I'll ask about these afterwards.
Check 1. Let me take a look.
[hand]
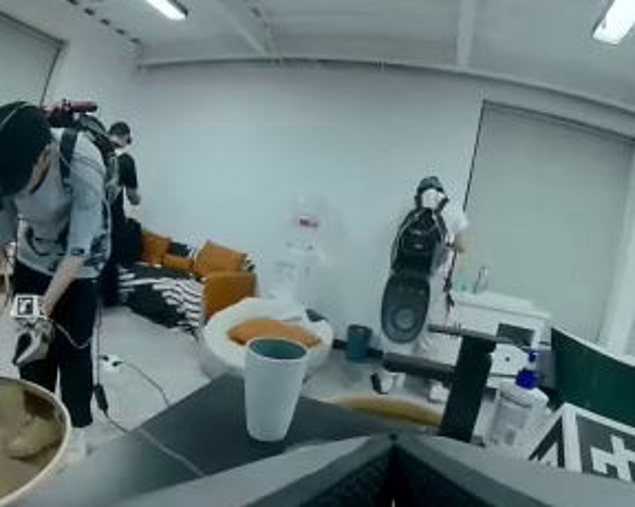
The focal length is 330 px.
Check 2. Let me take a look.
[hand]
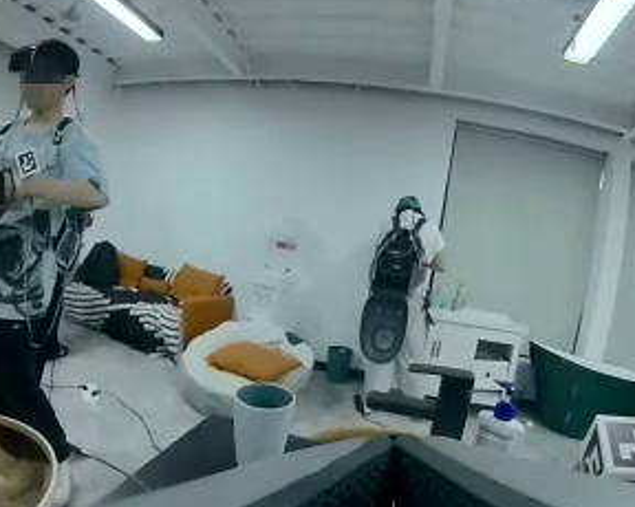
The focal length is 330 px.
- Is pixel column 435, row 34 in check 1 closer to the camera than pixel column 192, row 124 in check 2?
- yes
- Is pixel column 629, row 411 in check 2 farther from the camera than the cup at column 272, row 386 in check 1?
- yes
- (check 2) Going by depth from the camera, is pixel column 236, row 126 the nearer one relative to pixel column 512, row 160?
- no
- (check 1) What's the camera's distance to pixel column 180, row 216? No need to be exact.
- ~374 cm
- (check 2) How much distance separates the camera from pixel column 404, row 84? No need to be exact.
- ~276 cm
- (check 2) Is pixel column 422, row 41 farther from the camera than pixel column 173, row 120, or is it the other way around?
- pixel column 173, row 120
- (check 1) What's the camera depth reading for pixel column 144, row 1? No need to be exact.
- ~281 cm
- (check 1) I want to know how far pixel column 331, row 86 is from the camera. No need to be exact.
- ~313 cm
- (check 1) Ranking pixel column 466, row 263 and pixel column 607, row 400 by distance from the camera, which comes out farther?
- pixel column 466, row 263
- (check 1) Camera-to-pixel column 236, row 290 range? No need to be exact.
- ~316 cm
